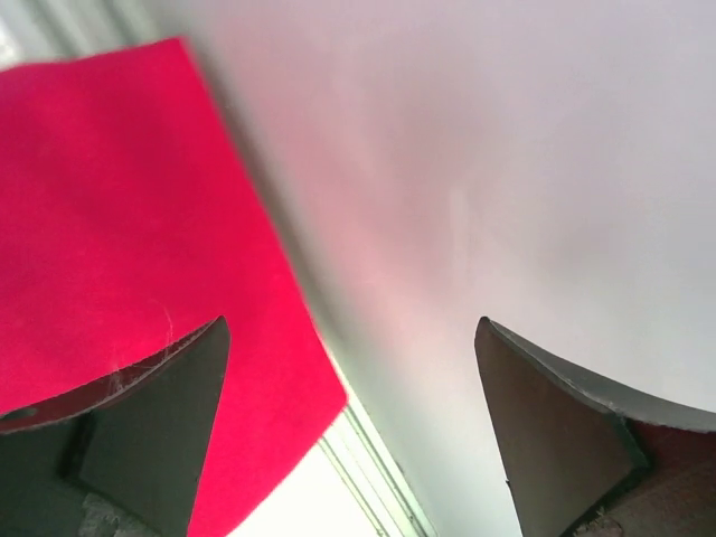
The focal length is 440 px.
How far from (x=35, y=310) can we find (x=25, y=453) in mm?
169

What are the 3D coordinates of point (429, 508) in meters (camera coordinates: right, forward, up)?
(0.065, 0.385, -0.212)

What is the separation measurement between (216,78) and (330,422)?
22.1cm

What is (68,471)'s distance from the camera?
0.07 meters

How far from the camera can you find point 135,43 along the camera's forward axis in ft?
0.76

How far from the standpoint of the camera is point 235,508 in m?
0.25

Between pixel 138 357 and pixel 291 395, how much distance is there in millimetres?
94

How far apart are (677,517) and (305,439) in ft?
0.81

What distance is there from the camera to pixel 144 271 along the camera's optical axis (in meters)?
0.22

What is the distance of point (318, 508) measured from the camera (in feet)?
1.02

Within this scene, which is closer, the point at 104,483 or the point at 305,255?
the point at 104,483

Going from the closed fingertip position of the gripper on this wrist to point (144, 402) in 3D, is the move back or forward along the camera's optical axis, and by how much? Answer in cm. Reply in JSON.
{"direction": "back", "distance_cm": 5.8}

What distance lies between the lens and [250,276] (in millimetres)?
256

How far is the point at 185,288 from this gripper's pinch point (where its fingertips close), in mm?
125

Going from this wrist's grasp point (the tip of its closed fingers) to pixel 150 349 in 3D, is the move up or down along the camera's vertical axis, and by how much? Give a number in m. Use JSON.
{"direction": "down", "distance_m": 0.021}

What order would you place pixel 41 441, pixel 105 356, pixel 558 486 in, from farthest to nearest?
pixel 105 356, pixel 558 486, pixel 41 441

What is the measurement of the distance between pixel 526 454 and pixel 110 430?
92mm

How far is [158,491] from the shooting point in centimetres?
9.7

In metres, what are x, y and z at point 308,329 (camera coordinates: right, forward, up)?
(-0.031, 0.282, -0.038)

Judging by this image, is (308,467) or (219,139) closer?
(219,139)

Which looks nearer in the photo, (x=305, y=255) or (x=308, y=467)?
(x=305, y=255)

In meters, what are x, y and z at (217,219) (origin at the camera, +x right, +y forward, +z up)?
(-0.077, 0.244, 0.028)

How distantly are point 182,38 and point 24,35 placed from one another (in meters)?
0.07

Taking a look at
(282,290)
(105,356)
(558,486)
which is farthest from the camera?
(282,290)

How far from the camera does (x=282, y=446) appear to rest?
27.2 cm

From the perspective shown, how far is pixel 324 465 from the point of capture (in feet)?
1.03

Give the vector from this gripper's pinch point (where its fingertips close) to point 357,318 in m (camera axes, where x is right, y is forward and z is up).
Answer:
(0.003, 0.136, -0.011)
